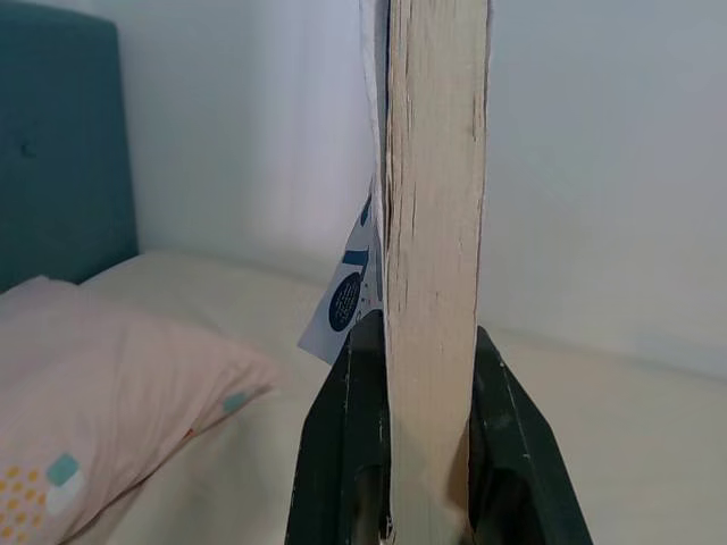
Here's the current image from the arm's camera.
Seen from the camera, the spot at pixel x=419, y=186 lies at a depth of 7.2 centimetres.
Looking through the camera, the spot at pixel x=442, y=236 is about 7.2 centimetres away.
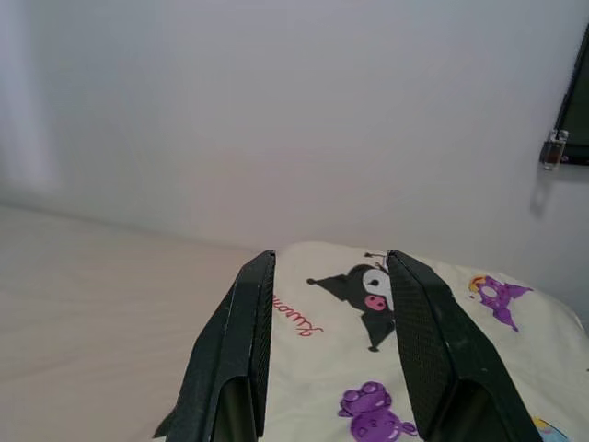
Seen from the camera, the spot at pixel x=458, y=224 lies at a depth of 86.7 centimetres.
Looking through the camera, the spot at pixel x=560, y=387 is about 57.8 centimetres away.
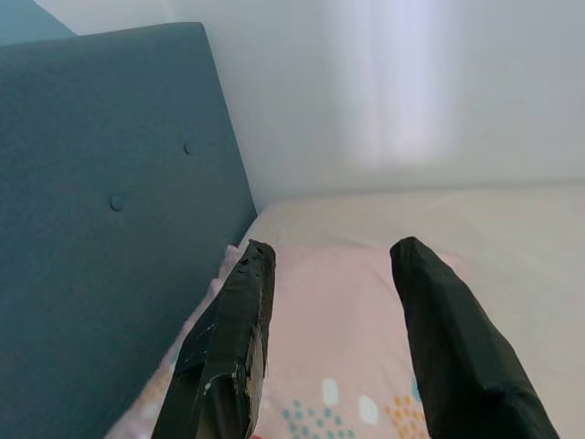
Seen from the camera, the spot at pixel x=88, y=273 lies at a depth of 46.5 centimetres.
Looking through the camera, the spot at pixel x=82, y=200 is about 46.7 centimetres away.
